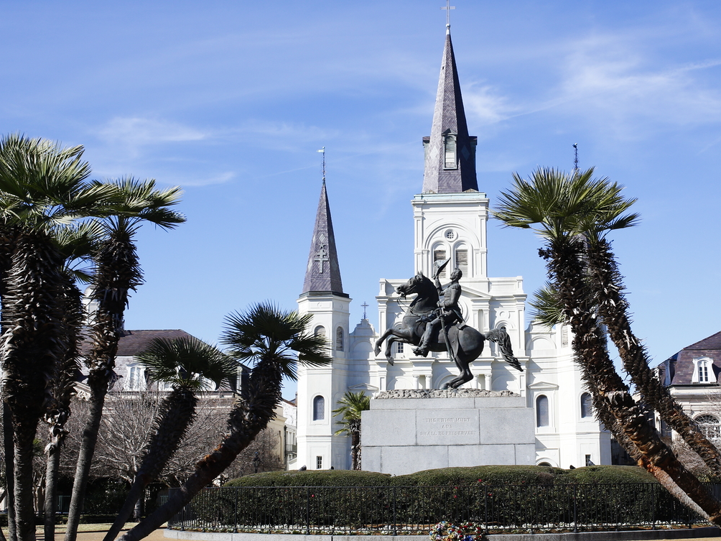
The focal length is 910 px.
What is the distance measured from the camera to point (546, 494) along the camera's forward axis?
2117 cm

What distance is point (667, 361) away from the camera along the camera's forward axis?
74821 mm

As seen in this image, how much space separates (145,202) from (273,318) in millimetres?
2180

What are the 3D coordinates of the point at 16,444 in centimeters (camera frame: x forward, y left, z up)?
(930, 338, -172)

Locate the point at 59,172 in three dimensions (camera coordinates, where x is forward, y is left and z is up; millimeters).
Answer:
(9860, 3159, 1029)

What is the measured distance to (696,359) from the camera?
72.1 meters

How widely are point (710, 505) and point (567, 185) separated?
4.00 metres

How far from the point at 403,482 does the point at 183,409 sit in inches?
412

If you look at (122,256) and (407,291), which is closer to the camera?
(122,256)

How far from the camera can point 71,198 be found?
999cm

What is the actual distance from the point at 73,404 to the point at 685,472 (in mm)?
51312

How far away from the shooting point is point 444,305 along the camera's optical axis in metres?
24.9

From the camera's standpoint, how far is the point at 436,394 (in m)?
24.8

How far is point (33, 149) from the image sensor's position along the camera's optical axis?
10.4 meters

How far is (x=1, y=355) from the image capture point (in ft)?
30.9

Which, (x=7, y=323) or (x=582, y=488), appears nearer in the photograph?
(x=7, y=323)

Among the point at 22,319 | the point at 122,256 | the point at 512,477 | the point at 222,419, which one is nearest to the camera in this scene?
the point at 22,319

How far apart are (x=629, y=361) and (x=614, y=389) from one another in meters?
0.60

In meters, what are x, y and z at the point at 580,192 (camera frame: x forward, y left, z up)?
(10.80, -2.64, 0.93)

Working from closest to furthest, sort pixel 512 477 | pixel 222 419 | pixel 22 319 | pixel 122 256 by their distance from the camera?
pixel 22 319 → pixel 122 256 → pixel 512 477 → pixel 222 419

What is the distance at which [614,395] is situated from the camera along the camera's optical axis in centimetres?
1026

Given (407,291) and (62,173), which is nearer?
(62,173)

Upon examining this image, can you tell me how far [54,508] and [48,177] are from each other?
4179mm
